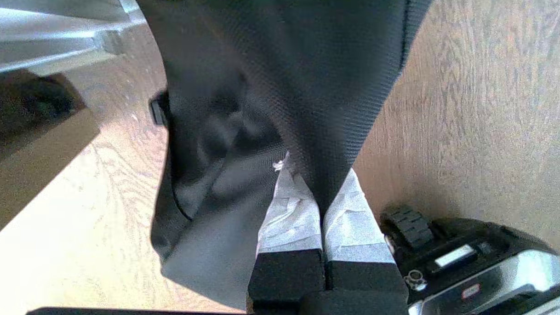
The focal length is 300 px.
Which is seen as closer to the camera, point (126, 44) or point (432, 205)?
point (126, 44)

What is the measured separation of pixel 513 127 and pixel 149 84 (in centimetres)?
81.9

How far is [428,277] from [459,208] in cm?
34.8

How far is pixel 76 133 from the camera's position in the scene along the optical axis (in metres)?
0.401

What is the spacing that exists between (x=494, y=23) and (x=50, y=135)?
0.785 m

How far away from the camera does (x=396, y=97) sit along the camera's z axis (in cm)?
60.5

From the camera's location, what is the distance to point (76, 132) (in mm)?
403

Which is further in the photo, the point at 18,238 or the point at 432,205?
the point at 432,205

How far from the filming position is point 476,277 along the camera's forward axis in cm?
48.0

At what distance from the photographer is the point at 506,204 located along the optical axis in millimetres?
810

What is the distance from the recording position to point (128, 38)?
0.459 metres

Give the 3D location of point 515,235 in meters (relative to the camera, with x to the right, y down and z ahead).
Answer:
(0.416, 0.138, 0.511)

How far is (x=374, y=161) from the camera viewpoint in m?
0.651

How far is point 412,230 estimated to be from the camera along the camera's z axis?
0.601 m

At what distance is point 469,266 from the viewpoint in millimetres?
499

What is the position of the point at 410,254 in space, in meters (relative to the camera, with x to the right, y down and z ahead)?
(0.253, 0.189, 0.566)

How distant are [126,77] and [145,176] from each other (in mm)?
172

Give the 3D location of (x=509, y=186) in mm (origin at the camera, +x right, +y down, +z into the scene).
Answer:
(622, 79, 787)

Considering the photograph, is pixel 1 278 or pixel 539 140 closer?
pixel 1 278

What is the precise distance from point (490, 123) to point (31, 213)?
0.960 m
